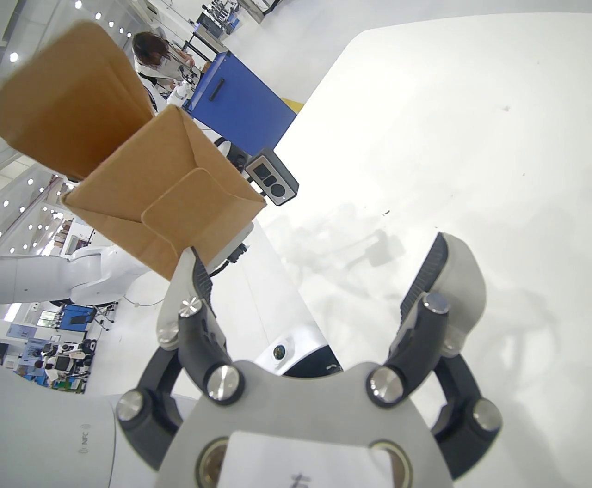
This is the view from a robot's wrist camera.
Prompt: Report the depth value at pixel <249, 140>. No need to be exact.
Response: 148 centimeters

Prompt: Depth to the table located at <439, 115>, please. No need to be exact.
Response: 35 centimeters

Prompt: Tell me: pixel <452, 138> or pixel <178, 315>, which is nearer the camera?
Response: pixel <178, 315>

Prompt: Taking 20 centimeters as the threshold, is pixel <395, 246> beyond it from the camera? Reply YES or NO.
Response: YES

